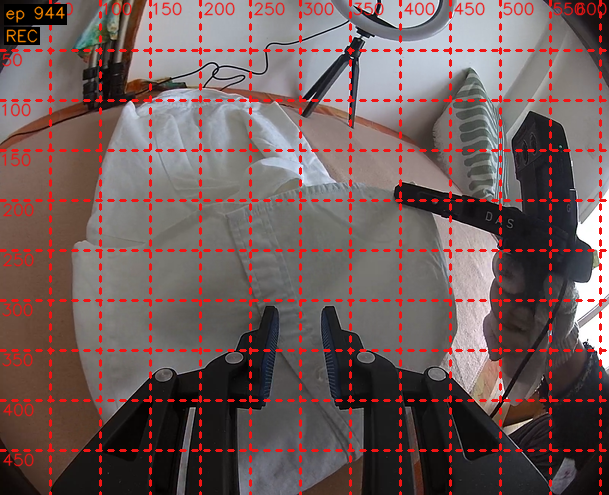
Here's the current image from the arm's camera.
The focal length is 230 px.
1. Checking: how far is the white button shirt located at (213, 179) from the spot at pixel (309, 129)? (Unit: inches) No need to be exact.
9
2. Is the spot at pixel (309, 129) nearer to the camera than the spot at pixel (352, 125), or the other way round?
spot at pixel (309, 129)
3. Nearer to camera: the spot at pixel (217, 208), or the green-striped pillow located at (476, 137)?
spot at pixel (217, 208)
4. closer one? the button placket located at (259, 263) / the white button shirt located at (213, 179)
button placket
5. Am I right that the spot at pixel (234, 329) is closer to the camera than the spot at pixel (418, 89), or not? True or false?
true
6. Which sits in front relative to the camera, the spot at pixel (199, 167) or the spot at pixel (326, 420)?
spot at pixel (326, 420)
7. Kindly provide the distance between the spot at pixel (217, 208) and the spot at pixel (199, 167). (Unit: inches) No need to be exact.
3
